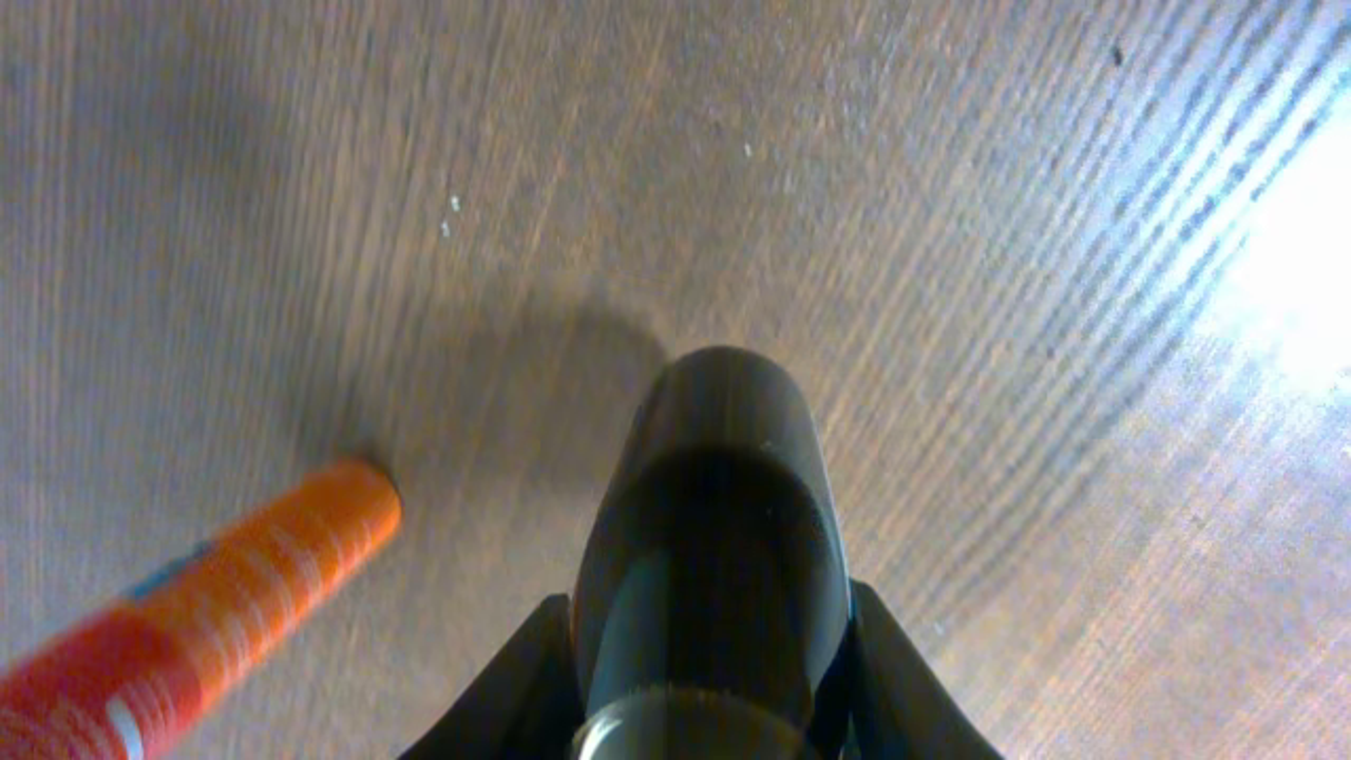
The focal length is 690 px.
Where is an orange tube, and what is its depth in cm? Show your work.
Pixel: (201, 602)
Endpoints: (164, 571), (236, 683)
Size in pixels = √((236 - 164)² + (683 - 571)²) = 133 px
True size ≈ 2.7 cm
Depth = focal length × true size / size in pixels = 690 × 2.7 / 133 = 14.0 cm
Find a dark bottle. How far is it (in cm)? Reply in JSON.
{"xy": [708, 526], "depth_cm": 8.0}
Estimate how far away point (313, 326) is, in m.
0.183
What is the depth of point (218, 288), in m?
0.184
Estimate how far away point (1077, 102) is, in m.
0.143
